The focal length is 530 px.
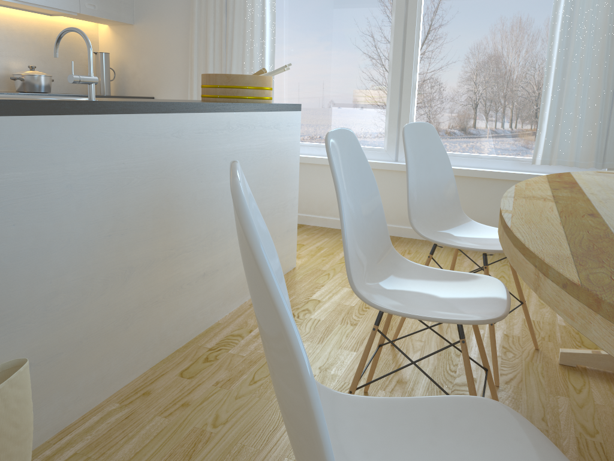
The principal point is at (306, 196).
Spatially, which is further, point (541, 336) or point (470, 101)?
point (470, 101)

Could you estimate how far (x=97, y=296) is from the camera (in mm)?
1634

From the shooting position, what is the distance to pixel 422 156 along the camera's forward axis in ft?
7.26

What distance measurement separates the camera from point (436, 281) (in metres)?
1.58

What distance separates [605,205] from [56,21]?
424cm

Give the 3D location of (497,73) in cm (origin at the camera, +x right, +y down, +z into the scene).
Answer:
(129, -84, 360)

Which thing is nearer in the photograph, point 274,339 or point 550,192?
point 274,339

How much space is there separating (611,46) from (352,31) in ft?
5.56

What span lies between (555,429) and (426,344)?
625mm

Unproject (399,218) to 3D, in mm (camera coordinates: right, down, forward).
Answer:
(680, 161, 3922)

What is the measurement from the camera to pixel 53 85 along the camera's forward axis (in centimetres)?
430

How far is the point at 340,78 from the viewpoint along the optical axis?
4.02 m

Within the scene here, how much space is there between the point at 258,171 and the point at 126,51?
2.68 meters

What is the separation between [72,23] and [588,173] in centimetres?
407

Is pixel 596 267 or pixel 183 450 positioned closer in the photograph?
pixel 596 267

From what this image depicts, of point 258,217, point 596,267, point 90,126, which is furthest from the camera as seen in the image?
point 90,126

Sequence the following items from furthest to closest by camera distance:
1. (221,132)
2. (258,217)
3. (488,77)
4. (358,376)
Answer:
(488,77), (221,132), (358,376), (258,217)

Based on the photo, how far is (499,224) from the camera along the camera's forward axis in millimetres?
1331

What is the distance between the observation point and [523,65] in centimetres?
354

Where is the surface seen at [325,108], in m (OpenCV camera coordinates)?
(0.15, -0.68, 4.10)

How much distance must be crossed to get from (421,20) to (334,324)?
2.37 metres

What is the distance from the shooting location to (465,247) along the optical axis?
1.91m

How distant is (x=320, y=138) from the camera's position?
416cm
